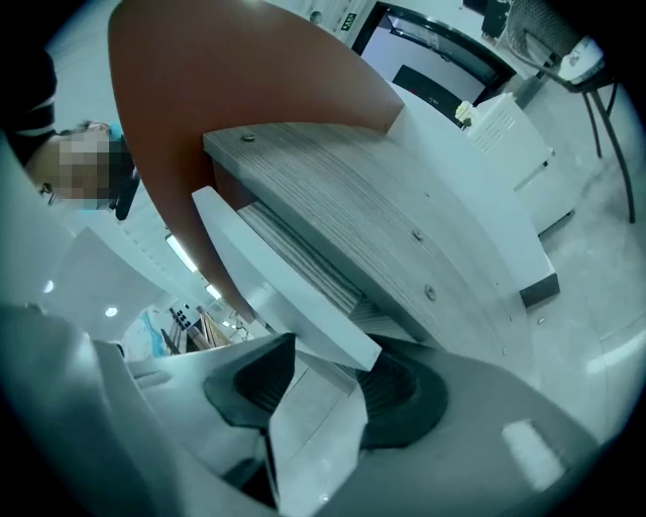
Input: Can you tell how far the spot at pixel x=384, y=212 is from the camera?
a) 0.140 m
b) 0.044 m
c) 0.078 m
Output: c) 0.078 m
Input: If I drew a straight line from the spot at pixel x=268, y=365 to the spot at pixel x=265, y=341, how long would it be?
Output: 0.013 m
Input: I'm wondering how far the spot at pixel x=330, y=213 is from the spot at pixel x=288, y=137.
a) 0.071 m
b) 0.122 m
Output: a) 0.071 m
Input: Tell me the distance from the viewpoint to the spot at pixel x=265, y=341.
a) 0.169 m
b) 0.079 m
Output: b) 0.079 m
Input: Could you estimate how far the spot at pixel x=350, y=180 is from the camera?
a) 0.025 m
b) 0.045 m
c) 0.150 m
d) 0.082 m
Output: d) 0.082 m
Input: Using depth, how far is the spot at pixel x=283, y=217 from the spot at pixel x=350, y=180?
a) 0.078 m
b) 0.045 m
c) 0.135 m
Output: b) 0.045 m
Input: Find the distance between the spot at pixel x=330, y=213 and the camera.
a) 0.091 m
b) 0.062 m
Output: b) 0.062 m
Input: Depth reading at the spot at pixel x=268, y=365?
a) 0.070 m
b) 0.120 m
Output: a) 0.070 m
